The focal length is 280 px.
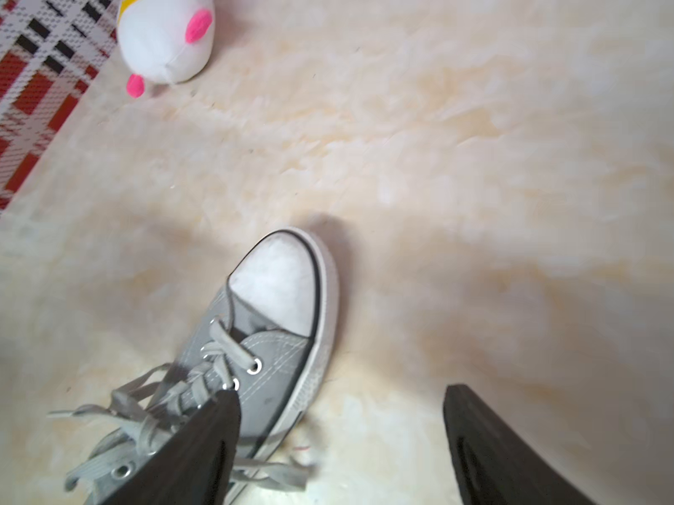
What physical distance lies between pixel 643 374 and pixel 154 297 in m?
0.34

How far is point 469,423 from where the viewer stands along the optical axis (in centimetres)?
8.3

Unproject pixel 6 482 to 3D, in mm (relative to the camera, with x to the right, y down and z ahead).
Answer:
(-292, 189, 253)

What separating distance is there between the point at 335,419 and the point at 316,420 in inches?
0.52

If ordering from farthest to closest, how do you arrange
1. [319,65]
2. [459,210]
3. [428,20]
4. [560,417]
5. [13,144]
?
1. [13,144]
2. [319,65]
3. [428,20]
4. [459,210]
5. [560,417]

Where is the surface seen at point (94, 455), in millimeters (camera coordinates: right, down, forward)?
(-127, 99, 149)

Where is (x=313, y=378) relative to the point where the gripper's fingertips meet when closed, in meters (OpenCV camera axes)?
(-0.014, 0.017, 0.065)

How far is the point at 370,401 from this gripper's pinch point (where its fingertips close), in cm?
8.9

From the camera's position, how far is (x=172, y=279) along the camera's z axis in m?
0.26

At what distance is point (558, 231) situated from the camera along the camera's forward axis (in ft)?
0.55

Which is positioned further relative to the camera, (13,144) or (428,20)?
(13,144)

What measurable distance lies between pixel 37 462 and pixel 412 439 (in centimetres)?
32.3

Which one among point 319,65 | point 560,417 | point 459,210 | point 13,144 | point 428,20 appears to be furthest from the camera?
point 13,144

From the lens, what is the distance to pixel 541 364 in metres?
0.15

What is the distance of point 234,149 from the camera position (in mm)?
290

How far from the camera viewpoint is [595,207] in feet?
0.54

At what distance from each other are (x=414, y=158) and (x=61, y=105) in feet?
2.06

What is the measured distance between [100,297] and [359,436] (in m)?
0.29

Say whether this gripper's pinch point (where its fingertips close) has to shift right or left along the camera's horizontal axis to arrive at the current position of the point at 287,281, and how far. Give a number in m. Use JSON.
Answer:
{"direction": "left", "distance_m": 0.031}

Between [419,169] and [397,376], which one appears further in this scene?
[419,169]

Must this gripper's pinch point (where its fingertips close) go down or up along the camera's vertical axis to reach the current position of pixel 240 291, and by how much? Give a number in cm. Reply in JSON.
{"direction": "up", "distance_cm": 2.6}

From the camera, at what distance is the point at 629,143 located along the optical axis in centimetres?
17.0

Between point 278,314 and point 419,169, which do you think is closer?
point 278,314

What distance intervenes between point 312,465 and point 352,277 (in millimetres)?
112

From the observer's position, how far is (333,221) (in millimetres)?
223

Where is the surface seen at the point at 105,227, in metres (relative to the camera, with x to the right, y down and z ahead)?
(-0.265, -0.027, 0.323)

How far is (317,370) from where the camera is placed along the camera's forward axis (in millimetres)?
161
